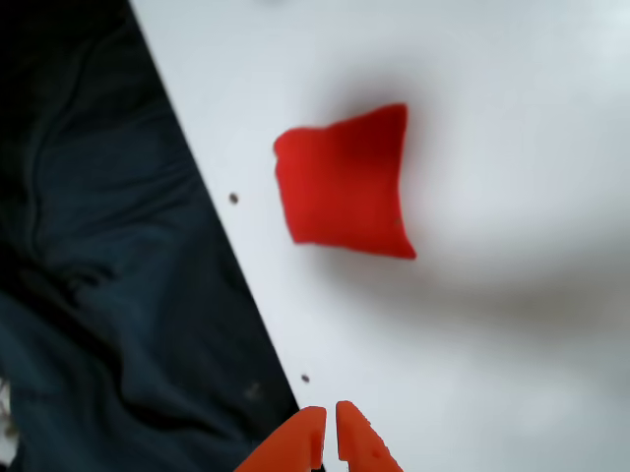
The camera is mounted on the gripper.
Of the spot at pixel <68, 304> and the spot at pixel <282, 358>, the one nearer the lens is the spot at pixel <282, 358>.
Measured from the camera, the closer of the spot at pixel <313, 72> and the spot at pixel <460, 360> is the spot at pixel <313, 72>.
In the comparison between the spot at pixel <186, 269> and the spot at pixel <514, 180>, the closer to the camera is the spot at pixel <514, 180>.
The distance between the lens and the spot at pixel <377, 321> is 9.2 in.
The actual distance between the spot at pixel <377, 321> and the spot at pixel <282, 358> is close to 4.2 in.
